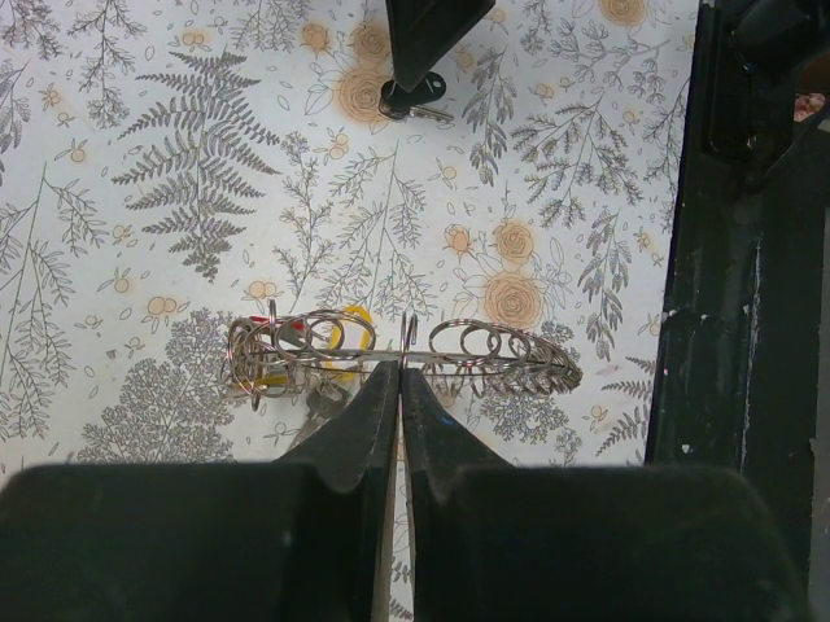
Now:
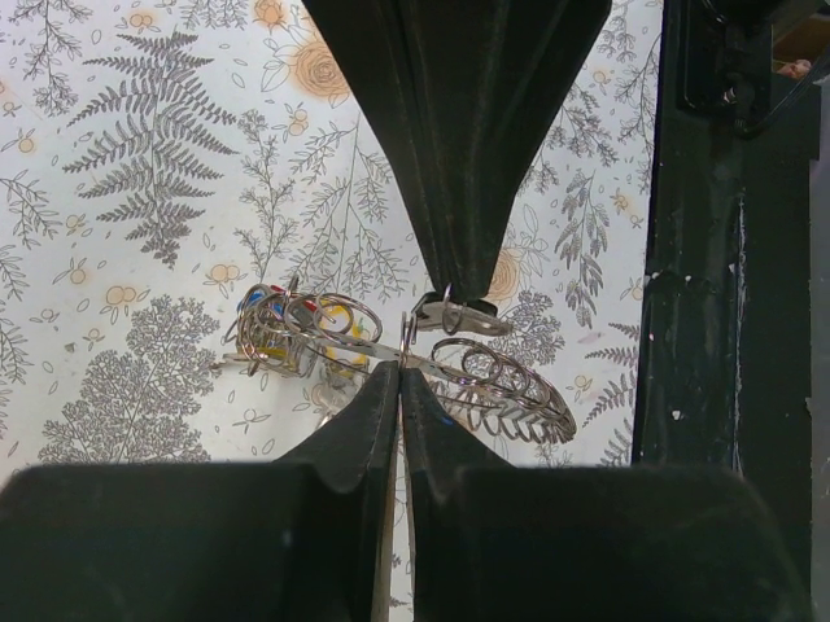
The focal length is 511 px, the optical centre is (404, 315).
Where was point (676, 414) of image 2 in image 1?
[685, 447]
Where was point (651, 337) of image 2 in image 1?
[666, 372]
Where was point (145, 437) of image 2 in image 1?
[180, 444]
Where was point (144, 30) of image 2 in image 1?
[195, 49]
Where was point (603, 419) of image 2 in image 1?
[616, 449]
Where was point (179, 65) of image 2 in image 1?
[227, 84]
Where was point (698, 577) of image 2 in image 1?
on the gripper
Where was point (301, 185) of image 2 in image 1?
[339, 208]
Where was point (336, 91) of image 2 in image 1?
[376, 117]
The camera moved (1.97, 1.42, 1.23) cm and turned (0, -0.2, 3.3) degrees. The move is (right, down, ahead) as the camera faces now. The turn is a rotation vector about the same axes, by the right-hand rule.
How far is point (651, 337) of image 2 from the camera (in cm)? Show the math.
Match in image 1: (666, 372)
Lens distortion: small
With the camera's turn undone = (666, 372) rotated by (0, 0.2, -3.3) degrees = (671, 357)
Shift in x = 671 − 651 = 20 px
Pixels from centre = 671 − 404 = 267 px
Depth = (focal length × move right − pixels from centre × move ahead) ÷ shift = (511 × 1.97 − 267 × 1.23) ÷ 20 = (1006.67 − 328.41) ÷ 20 = 678.26 ÷ 20 = 33.9 cm
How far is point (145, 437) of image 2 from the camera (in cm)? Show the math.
Match in image 1: (180, 444)
Lens distortion: small
With the camera's turn undone = (180, 444) rotated by (0, 0.2, -3.3) degrees = (190, 456)
Shift in x = 190 − 145 = 45 px
Pixels from centre = 190 − 404 = -214 px
Depth = (focal length × move right − pixels from centre × move ahead) ÷ shift = (511 × 1.97 − (-214) × 1.23) ÷ 45 = (1006.67 − (-263.22)) ÷ 45 = 1269.89 ÷ 45 = 28.2 cm
